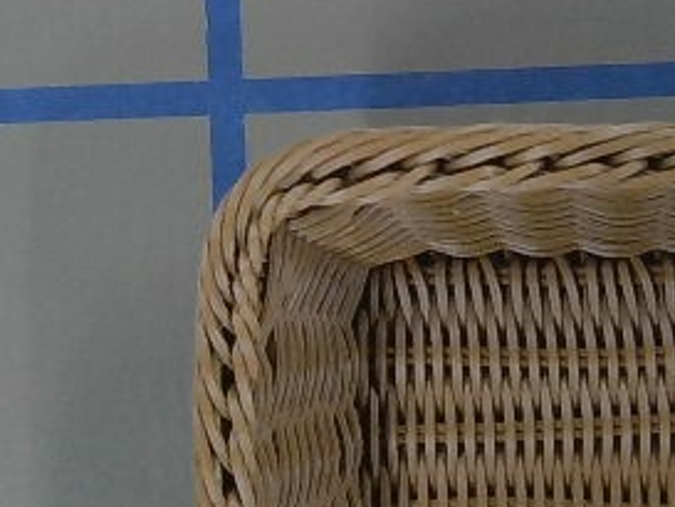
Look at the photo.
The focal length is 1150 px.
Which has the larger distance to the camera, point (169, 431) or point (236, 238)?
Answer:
point (169, 431)
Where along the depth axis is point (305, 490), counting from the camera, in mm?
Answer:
299 mm
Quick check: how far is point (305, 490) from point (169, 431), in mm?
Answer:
57 mm
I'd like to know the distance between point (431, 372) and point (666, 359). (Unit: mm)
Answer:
65 mm
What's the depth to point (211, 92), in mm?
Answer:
329 mm
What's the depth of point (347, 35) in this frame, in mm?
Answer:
327 mm
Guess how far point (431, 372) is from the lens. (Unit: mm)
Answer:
323 mm
